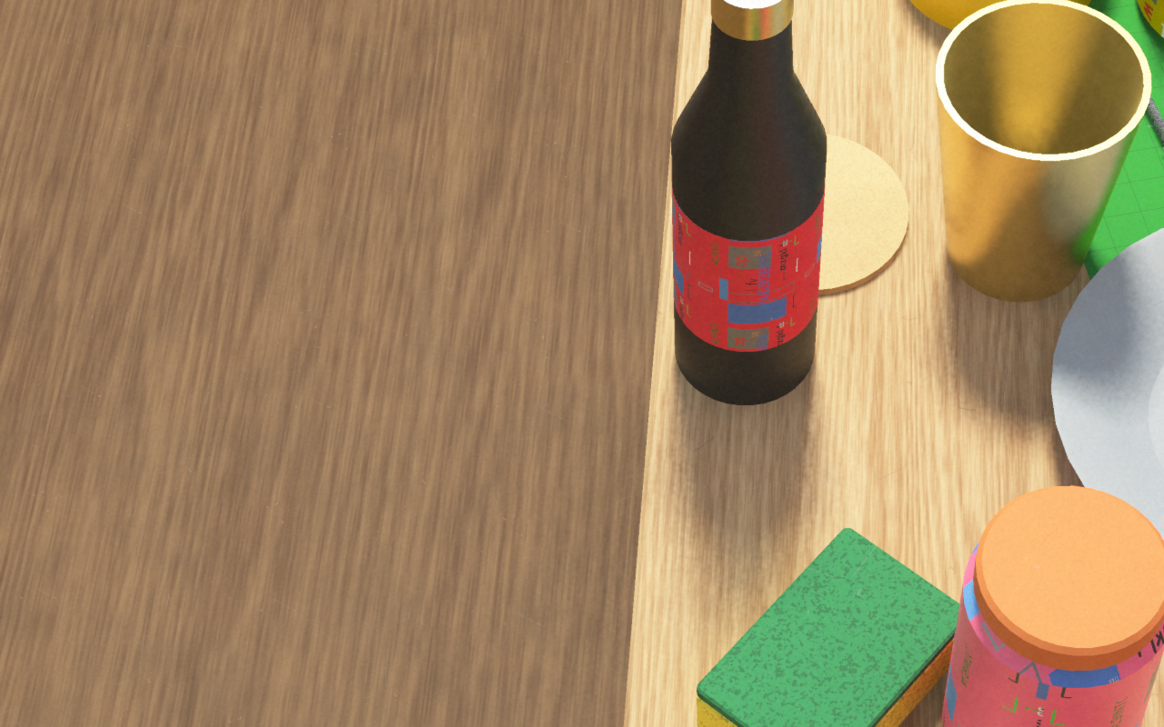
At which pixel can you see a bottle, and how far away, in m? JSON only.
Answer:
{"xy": [747, 212], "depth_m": 1.000}

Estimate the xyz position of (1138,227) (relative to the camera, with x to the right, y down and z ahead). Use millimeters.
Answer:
(244, -60, 1154)

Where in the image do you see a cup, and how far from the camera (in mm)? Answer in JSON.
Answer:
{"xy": [1037, 106], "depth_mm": 1123}

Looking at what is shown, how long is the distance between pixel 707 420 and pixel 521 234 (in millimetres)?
1218

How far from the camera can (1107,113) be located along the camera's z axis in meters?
1.098

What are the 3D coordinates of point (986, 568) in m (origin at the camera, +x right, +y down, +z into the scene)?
(0.141, 0.071, 0.917)

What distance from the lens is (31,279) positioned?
2.305 m

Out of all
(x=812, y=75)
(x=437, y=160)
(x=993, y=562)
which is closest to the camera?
(x=993, y=562)

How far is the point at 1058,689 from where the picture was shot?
914 millimetres

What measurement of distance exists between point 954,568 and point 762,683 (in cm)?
11.0

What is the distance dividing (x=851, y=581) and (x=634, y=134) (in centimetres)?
138.1

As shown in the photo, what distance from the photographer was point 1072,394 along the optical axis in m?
1.080

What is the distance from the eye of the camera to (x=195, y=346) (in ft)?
7.407

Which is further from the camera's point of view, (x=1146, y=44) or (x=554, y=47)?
(x=554, y=47)

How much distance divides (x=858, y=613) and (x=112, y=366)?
1.338 meters

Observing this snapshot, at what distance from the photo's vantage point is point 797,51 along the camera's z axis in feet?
4.000

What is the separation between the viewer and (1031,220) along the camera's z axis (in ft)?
3.523

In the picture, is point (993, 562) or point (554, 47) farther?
point (554, 47)

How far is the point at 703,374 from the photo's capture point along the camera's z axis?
110.1 centimetres
